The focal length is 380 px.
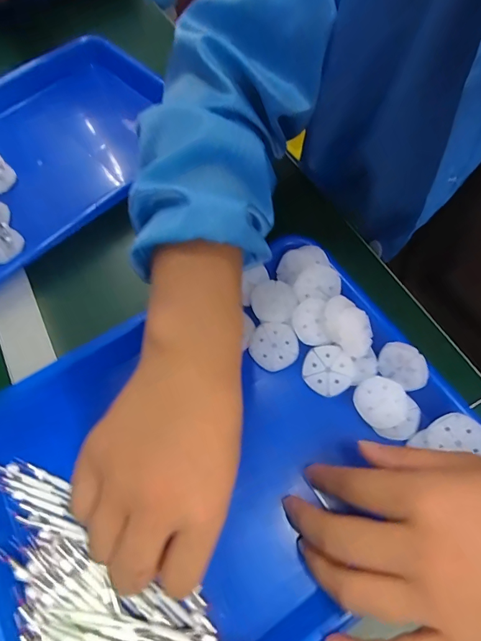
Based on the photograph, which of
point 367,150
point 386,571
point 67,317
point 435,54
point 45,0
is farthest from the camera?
point 45,0

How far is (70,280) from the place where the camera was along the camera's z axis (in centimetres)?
37.7

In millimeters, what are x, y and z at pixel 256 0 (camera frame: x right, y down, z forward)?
(10, -202, 241)

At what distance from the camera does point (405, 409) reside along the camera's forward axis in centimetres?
28.3

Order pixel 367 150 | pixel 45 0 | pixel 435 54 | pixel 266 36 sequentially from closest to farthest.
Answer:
pixel 435 54 → pixel 266 36 → pixel 367 150 → pixel 45 0

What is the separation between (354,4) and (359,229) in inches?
7.19

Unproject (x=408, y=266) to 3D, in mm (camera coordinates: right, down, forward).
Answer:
(146, -47, 331)

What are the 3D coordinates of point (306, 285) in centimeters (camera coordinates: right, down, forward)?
(5.4, -2.9, 31.2)

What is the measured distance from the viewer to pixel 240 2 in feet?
0.808

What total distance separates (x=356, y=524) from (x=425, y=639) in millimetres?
56

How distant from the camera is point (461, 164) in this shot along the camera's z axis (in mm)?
233

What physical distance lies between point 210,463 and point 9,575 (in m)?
0.167

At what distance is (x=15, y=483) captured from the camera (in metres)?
0.275

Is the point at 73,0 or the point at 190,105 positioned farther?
the point at 73,0

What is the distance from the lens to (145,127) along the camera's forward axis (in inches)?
10.75

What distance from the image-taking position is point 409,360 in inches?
11.05

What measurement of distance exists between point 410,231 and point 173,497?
257mm

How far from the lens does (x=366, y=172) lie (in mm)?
312

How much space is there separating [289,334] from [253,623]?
0.640 ft

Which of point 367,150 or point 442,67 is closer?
point 442,67

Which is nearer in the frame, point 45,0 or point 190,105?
point 190,105

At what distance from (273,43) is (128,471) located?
0.274 meters

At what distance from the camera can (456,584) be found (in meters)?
0.170
